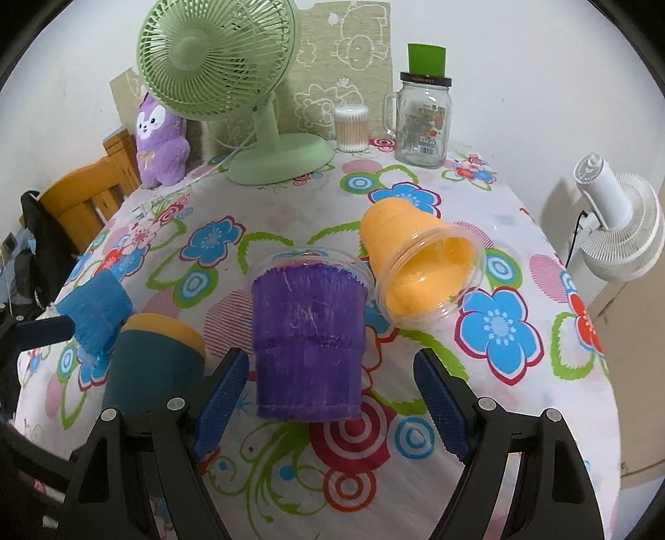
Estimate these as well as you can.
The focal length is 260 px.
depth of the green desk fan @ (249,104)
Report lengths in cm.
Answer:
About 23.8 centimetres from the camera.
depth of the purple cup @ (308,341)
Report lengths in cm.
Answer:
About 10.8 centimetres from the camera.
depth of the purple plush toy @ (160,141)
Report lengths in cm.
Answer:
About 33.1 centimetres from the camera.
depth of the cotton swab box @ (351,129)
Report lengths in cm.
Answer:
About 34.8 centimetres from the camera.
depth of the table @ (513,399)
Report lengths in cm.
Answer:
About 12.5 centimetres from the camera.
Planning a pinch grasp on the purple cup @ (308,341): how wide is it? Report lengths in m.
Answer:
I'd estimate 0.055 metres.
